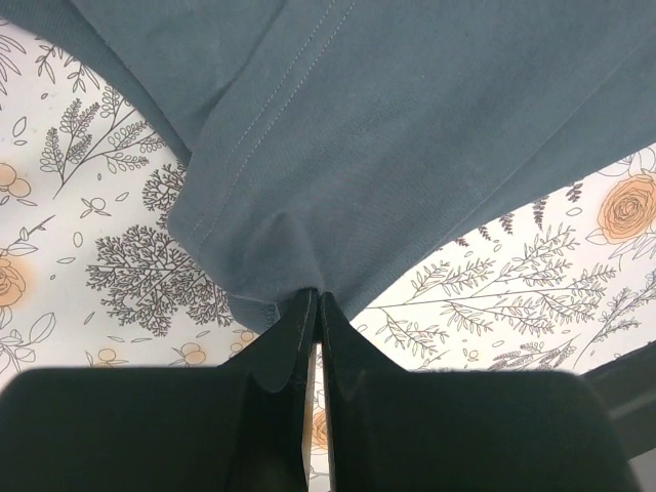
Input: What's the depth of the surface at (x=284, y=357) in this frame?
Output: 3.3 inches or so.
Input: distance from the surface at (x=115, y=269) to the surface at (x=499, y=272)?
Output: The distance is about 7.9 inches.
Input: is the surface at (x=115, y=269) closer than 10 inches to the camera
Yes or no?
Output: yes
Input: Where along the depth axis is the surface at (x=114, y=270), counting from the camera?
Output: Around 7.4 inches.
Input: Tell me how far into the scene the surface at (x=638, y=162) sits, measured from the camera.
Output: Roughly 8.3 inches from the viewpoint.
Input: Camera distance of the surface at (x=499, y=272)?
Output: 8.9 inches, roughly.
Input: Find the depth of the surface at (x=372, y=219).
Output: Depth: 7.4 inches.
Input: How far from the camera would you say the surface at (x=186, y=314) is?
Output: It's roughly 8.0 inches from the lens.
